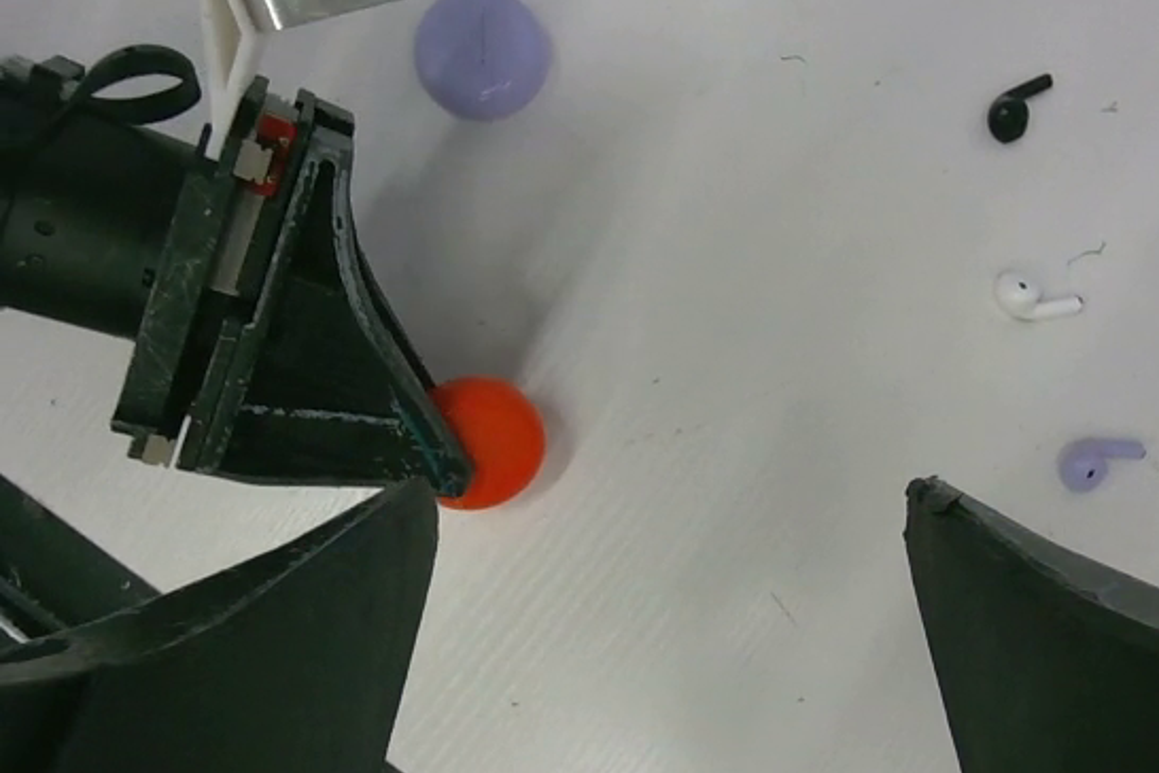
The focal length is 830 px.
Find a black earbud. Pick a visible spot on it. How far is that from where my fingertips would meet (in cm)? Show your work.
Where the fingertips would meet: at (668, 496), depth ≈ 14.9 cm
Black earbud: at (1007, 117), depth ≈ 31.2 cm
Forward = object depth − fingertip depth = 31.2 − 14.9 = 16.3 cm
Right of the fingertips ≈ 12.6 cm
Down from the fingertips ≈ -12.5 cm
Straight-line distance = √(forward² + right² + down²) = √(16.3² + 12.6² + (-12.5)²) = 24.1 cm
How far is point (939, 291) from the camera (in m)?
0.315
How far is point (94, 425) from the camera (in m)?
0.313
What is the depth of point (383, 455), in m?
0.258
